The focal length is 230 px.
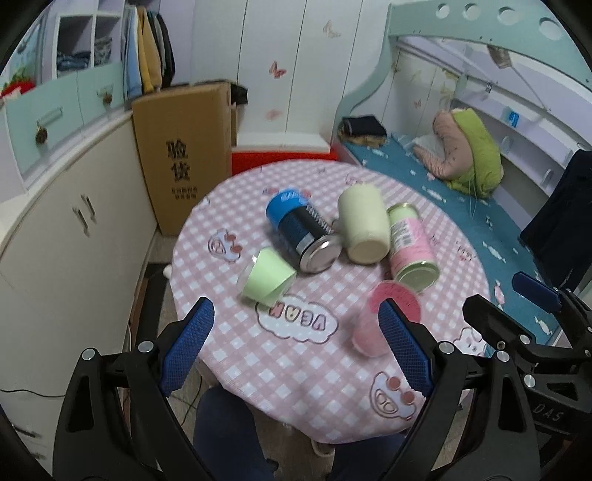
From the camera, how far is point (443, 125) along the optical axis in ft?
4.06

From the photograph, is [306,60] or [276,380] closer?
[276,380]

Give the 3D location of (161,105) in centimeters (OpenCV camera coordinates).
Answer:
(-57.6, -56.7, 72.2)

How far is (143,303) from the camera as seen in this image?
91.6cm

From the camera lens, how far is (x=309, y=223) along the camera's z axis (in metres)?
0.28

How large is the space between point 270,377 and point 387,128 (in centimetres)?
203.4

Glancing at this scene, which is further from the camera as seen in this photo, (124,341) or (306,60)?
(306,60)

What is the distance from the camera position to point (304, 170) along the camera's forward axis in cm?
51.2

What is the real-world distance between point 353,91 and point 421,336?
6.031 ft

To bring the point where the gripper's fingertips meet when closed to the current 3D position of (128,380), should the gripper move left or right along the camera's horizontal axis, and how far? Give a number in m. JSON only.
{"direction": "left", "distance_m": 0.054}

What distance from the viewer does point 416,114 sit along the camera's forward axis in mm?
1608

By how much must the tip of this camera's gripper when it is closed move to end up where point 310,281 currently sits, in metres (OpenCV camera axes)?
(0.019, 0.022, 0.163)

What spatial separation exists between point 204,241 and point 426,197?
46.12 inches

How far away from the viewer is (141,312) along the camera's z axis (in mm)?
879

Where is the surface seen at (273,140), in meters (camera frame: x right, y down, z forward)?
(-0.157, -0.666, 1.451)

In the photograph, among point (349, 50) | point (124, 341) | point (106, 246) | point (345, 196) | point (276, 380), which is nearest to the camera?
point (276, 380)

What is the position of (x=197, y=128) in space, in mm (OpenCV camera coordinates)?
(-435, -481, 846)

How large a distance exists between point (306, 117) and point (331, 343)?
1693 millimetres

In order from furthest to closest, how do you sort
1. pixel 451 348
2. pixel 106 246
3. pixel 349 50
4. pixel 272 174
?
1. pixel 349 50
2. pixel 106 246
3. pixel 272 174
4. pixel 451 348

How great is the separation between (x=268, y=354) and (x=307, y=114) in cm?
171.1

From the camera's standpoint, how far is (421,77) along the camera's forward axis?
1348 mm

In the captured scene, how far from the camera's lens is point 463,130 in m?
1.12

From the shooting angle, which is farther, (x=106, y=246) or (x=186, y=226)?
(x=106, y=246)

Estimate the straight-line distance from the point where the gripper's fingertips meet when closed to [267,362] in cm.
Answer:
12.7

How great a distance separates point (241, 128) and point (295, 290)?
1592mm

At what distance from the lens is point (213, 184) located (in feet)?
3.51

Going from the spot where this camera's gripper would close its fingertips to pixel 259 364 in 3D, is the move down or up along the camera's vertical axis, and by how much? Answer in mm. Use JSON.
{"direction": "down", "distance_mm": 96}
